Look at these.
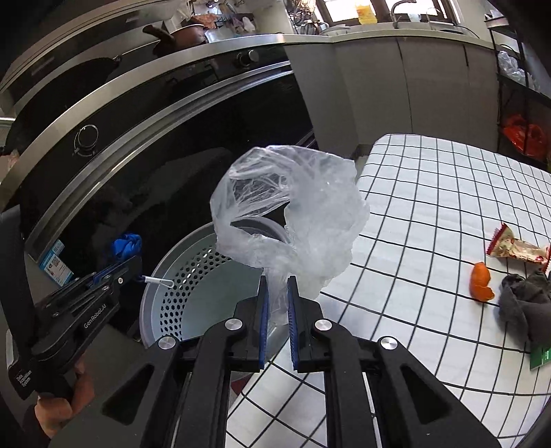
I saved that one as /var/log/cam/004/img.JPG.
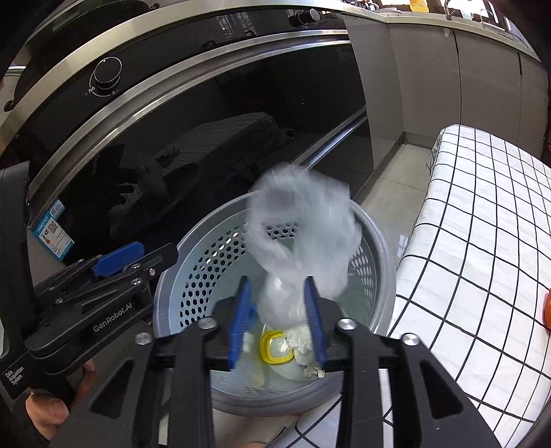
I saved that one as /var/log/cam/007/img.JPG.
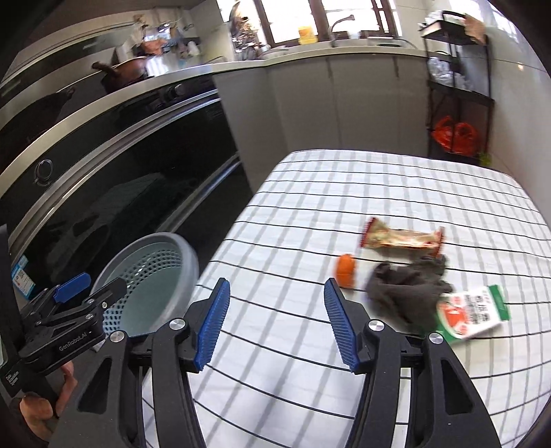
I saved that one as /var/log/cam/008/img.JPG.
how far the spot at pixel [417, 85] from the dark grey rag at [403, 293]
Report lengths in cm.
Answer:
112.5 cm
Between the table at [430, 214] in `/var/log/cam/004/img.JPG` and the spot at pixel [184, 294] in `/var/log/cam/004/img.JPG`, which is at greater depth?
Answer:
the spot at pixel [184, 294] in `/var/log/cam/004/img.JPG`
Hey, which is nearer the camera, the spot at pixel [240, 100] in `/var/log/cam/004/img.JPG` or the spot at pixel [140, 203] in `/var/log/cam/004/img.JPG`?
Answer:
the spot at pixel [140, 203] in `/var/log/cam/004/img.JPG`
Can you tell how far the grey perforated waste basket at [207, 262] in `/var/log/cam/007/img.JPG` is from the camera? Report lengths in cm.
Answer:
30.5 cm
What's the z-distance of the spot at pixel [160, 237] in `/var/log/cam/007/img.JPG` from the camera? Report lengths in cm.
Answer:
32.1 cm
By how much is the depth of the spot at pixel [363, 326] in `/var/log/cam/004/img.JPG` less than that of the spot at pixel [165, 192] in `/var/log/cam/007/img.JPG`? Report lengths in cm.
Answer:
11.6 cm
